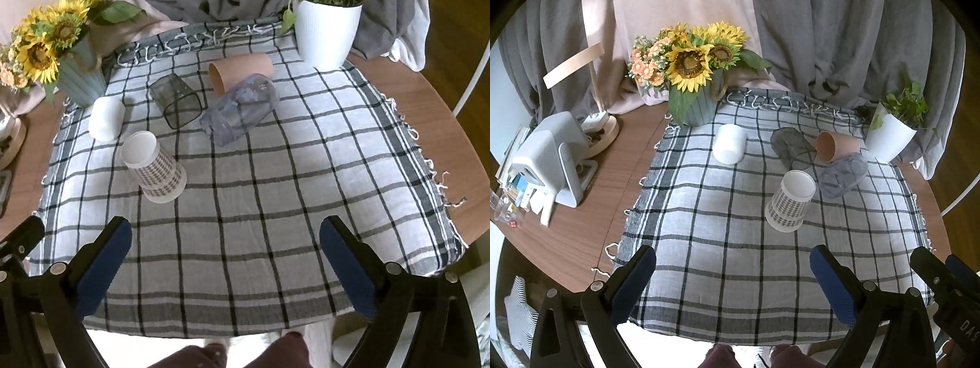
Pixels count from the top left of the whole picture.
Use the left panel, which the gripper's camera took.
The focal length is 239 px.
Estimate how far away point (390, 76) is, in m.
0.428
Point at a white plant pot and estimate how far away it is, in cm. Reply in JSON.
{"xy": [328, 35], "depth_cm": 37.9}
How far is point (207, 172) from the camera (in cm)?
35.5
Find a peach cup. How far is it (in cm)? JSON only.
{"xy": [241, 71], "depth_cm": 38.9}
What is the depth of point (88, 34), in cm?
39.8
